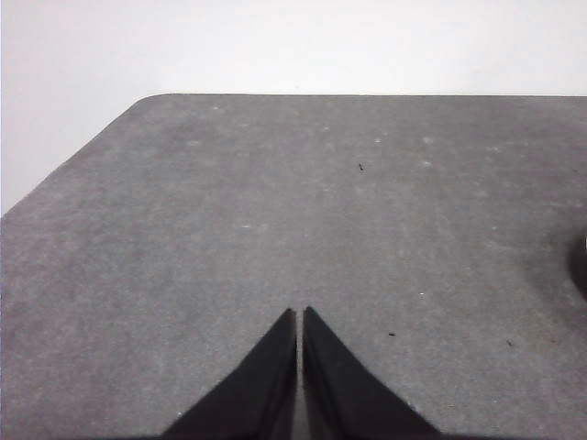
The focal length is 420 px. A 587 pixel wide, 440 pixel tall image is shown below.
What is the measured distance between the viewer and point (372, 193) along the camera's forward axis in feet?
1.379

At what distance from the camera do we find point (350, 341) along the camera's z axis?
26.3cm

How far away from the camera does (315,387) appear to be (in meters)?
0.095

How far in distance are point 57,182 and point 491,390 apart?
1.436 feet

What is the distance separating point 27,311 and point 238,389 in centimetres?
27.1

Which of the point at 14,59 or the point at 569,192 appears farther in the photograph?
the point at 14,59

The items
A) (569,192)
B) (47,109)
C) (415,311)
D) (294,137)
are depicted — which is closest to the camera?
(415,311)

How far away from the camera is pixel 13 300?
0.294 metres

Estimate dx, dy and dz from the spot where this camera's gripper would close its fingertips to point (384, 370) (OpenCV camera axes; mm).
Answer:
(48, 59, 122)

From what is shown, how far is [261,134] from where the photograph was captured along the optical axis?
55.5 cm

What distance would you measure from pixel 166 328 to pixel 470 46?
616 mm

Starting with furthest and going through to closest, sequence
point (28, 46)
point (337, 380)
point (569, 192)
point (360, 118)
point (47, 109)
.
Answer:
point (47, 109), point (28, 46), point (360, 118), point (569, 192), point (337, 380)

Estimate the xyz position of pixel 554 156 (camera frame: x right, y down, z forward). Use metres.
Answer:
(0.298, -0.075, 0.491)

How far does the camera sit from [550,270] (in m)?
0.320

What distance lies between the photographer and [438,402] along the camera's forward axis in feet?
0.746

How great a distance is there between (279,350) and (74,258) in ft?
0.972

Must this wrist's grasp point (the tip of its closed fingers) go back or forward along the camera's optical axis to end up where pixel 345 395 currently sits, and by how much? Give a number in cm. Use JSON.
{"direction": "back", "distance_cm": 4.6}

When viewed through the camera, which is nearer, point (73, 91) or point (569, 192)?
point (569, 192)

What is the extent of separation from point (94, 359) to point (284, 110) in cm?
46.9

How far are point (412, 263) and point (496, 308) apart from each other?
0.067 metres

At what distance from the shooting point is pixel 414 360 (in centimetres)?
25.0

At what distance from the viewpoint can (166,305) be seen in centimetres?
28.9

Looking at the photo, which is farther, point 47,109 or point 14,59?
point 47,109

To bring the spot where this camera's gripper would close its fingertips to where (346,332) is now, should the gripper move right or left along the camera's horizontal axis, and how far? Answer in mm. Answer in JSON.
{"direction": "right", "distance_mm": 29}

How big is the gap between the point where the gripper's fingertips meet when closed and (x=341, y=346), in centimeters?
2.8

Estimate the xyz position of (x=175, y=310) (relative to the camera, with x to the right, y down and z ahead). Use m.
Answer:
(-0.085, 0.061, 0.285)

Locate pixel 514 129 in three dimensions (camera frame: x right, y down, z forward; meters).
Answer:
(0.287, -0.122, 0.562)
